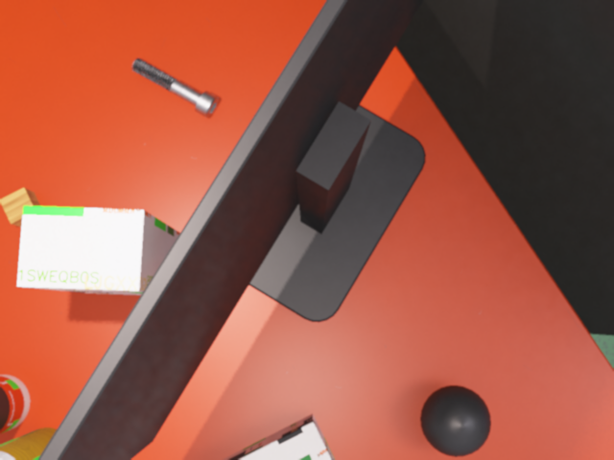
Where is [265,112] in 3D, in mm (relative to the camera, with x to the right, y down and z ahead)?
(-18, -51, 321)

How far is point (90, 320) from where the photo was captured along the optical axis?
0.75m

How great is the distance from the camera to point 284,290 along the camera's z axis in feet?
2.44

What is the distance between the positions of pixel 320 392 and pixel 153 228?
25.4 cm

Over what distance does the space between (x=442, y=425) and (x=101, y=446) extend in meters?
0.38

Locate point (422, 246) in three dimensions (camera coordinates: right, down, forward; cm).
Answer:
(11.9, 1.7, 76.0)

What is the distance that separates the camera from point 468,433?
67.4 centimetres

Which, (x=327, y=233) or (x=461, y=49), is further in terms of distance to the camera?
(x=461, y=49)

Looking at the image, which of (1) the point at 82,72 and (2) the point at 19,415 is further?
(1) the point at 82,72

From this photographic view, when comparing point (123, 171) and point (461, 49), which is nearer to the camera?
point (123, 171)

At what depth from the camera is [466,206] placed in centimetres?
76.4

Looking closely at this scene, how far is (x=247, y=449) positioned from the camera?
2.349 ft

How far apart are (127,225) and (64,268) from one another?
0.191ft

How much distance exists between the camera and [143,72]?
76.4cm

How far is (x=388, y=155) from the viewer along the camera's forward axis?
2.495ft

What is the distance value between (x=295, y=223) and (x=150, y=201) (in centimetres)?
15.4

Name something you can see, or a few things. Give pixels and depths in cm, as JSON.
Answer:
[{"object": "box", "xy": [91, 249], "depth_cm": 57.4}, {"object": "monitor", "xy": [251, 222], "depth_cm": 44.0}]

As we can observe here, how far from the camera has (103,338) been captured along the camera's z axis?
750 mm
